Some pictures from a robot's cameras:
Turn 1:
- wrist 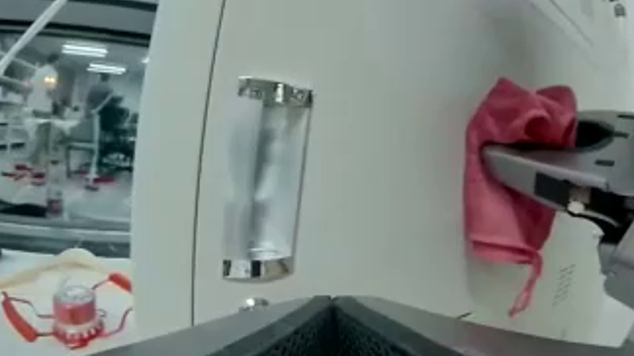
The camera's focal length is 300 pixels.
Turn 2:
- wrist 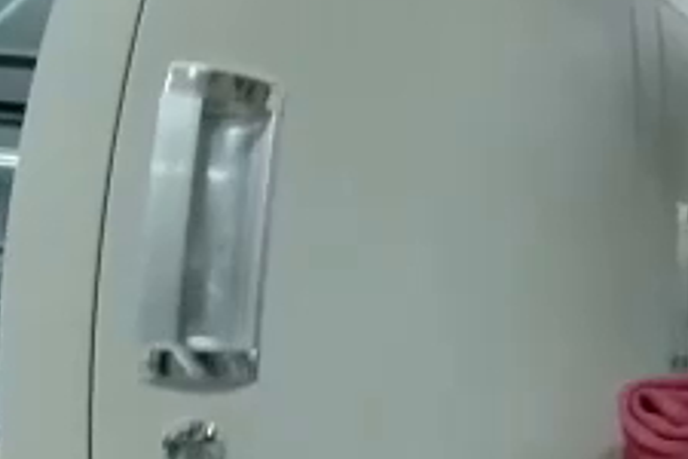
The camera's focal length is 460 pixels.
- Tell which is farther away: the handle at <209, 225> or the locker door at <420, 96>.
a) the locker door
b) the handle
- a)
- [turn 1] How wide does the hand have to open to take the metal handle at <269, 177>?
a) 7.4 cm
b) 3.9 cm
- b)
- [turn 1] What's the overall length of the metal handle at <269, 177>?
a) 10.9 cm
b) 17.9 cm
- a)
